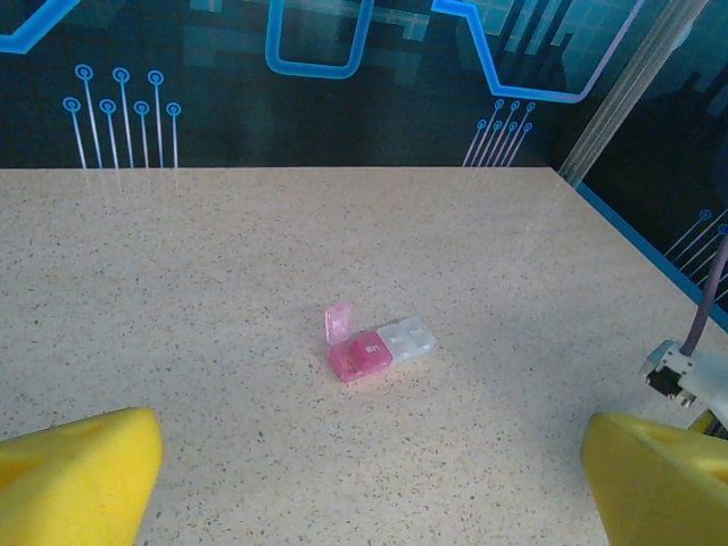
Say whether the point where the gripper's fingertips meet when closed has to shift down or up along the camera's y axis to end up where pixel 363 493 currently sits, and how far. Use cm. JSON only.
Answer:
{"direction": "down", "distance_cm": 15.3}

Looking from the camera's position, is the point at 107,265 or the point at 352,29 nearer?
the point at 107,265

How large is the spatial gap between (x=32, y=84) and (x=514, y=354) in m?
0.63

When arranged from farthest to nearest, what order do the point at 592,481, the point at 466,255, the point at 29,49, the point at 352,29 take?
1. the point at 466,255
2. the point at 352,29
3. the point at 29,49
4. the point at 592,481

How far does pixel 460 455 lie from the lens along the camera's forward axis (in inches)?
16.48

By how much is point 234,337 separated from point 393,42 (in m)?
0.45

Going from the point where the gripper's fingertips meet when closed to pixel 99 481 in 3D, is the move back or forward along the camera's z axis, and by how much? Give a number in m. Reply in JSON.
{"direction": "back", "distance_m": 0.018}

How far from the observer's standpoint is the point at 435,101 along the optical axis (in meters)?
0.70

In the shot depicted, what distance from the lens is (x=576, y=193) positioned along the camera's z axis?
0.88 metres

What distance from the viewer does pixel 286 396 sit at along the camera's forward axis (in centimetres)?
41.7

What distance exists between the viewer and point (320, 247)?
573mm

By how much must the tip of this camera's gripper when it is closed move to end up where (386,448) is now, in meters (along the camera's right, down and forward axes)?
(0.019, 0.128, 0.313)

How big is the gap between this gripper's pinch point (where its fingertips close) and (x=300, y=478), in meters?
0.31

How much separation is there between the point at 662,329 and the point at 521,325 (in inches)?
9.53

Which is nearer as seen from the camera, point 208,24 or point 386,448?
point 386,448

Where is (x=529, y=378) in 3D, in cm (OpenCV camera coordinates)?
(19.1, 12.2, 50.9)

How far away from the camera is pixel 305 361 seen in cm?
45.0

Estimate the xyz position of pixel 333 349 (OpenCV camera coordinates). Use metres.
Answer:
(-0.030, 0.077, 0.442)

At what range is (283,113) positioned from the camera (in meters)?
0.62

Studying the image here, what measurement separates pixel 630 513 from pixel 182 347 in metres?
0.41

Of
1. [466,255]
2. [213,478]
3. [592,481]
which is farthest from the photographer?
[466,255]

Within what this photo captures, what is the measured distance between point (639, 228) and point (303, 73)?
0.68 meters

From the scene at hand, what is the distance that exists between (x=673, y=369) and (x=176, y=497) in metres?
0.40

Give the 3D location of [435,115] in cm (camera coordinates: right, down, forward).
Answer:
(11.6, -25.7, 72.4)

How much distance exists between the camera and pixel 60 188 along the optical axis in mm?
531

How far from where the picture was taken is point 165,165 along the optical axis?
0.61 meters
